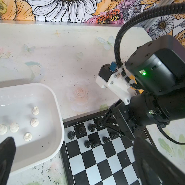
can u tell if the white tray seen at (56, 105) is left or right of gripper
My answer: left.
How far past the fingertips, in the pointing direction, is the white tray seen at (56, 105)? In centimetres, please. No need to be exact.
Estimated 18 cm.
